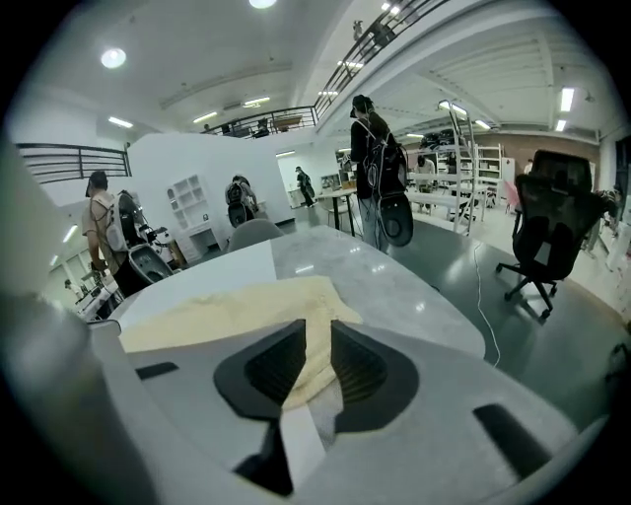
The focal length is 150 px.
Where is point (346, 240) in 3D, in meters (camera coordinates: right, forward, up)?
(0.090, 0.455, 0.019)

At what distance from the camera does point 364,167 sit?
1098 mm

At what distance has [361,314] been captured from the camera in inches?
8.21

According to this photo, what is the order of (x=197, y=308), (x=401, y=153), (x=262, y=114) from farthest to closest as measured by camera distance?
(x=262, y=114) > (x=401, y=153) > (x=197, y=308)

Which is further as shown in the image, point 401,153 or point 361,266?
point 401,153

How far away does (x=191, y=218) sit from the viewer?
307.7cm

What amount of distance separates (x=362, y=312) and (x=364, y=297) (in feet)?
0.103

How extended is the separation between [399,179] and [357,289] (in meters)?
1.138

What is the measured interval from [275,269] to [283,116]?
6.190 m

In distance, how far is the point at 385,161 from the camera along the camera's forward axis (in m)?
0.961

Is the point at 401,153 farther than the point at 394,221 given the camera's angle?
No

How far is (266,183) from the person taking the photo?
3.557m

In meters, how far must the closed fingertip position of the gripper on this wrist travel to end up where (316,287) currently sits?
0.148

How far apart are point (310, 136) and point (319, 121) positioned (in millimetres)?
826

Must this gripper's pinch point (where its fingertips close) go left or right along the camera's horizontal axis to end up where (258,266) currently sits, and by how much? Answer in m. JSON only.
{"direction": "left", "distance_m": 0.170}

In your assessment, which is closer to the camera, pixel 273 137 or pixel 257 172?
pixel 257 172

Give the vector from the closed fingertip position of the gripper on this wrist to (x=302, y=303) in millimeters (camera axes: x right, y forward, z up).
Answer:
(-17, 119, -37)

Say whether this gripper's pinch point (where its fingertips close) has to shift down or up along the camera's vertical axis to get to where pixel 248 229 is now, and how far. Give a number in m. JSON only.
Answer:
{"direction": "up", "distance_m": 0.155}

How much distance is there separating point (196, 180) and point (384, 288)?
4.287 meters

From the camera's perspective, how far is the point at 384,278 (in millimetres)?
266

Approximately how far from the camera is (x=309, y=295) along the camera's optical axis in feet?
0.781

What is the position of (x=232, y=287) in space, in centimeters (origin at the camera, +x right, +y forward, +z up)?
(-22.6, 35.7, -11.0)

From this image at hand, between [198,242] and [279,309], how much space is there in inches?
164.06

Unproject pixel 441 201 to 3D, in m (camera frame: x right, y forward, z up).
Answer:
(1.929, 1.875, 0.695)

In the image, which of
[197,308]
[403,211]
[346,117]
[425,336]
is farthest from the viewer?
[346,117]

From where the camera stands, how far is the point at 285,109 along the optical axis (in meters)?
4.046

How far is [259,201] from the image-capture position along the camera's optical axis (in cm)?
363.1
